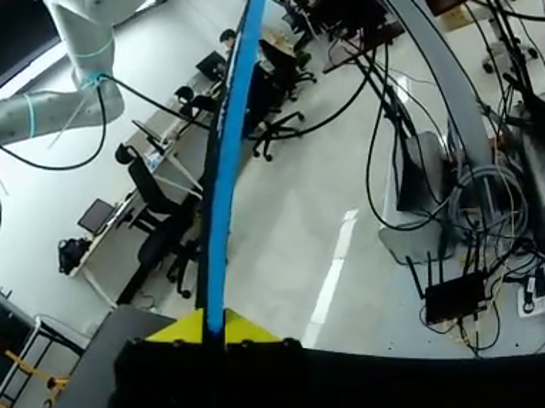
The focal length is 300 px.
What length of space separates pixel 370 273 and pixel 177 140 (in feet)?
8.257

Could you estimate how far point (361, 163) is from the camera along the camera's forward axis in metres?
1.860

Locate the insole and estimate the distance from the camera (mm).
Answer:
[226, 199], 94 mm

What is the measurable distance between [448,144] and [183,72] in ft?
12.365

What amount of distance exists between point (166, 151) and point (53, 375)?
8.669ft

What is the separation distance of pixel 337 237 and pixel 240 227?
1.015 meters

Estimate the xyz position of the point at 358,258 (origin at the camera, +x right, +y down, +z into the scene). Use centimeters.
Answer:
(40.4, 24.7, 133.4)

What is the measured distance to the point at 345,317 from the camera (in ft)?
3.764

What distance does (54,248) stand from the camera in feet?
7.757

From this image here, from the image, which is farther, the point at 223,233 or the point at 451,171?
the point at 451,171

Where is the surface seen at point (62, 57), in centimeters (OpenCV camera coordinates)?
(-231.1, -172.8, 251.8)

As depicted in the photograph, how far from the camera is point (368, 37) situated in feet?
2.870

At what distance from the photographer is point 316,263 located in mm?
1520

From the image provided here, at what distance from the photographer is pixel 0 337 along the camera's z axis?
1524 mm

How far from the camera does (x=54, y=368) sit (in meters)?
2.070

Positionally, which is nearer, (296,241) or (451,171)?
(451,171)

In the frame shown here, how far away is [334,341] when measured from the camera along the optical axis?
1089 mm
